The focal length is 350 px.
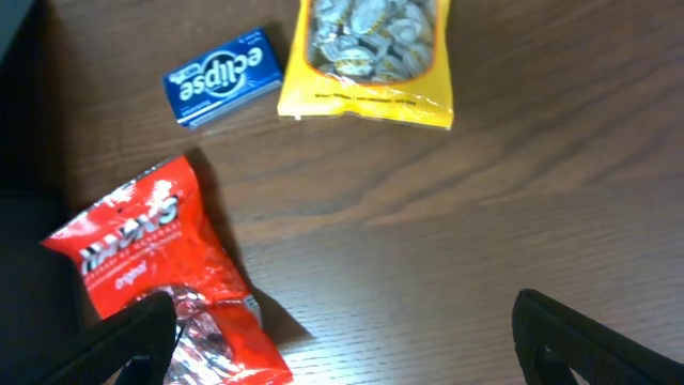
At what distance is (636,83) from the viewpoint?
21.5 cm

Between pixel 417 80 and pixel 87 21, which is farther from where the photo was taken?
pixel 87 21

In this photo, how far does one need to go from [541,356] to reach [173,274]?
20.6cm

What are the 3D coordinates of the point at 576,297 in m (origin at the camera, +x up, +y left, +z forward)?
(-0.067, -0.149, 0.216)

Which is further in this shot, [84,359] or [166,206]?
[166,206]

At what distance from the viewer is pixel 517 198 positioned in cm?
22.2

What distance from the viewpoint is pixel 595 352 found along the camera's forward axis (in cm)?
6.3

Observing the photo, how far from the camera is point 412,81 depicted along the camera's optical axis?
21.2 centimetres

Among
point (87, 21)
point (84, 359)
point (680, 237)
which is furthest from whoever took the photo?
point (87, 21)

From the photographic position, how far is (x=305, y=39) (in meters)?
0.22

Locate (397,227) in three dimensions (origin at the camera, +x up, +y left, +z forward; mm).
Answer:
(-24, -39, 231)

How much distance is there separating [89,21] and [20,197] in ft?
0.46

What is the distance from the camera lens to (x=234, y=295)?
22.9 centimetres

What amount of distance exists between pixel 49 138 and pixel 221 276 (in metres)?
0.18

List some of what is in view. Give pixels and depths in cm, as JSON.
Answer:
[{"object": "yellow packet", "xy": [369, 54], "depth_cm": 21.3}, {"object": "small blue Eclipse box", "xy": [222, 75], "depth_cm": 22.6}]

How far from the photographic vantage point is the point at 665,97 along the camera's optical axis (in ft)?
0.70

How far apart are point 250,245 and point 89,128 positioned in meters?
0.16

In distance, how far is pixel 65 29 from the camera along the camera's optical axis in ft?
0.88
